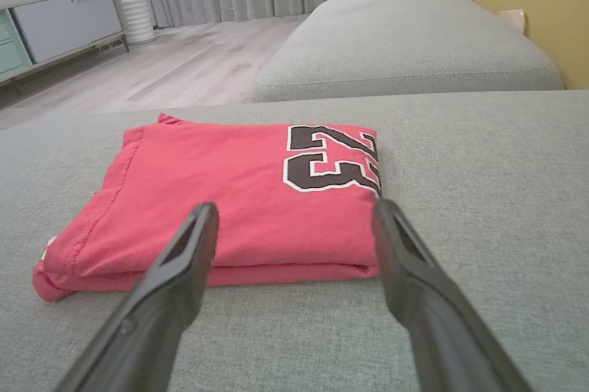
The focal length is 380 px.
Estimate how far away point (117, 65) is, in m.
2.716
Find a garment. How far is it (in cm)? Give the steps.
Pixel: (242, 198)
Edges: (83, 209), (380, 187)
Size in pixels = √((380 − 83)² + (209 − 187)²) = 298 px
True size ≈ 19.6 cm
Depth = focal length × true size ÷ size in pixels = 380 × 19.6 ÷ 298 = 25.0 cm
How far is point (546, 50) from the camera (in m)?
0.727
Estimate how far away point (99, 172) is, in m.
0.358
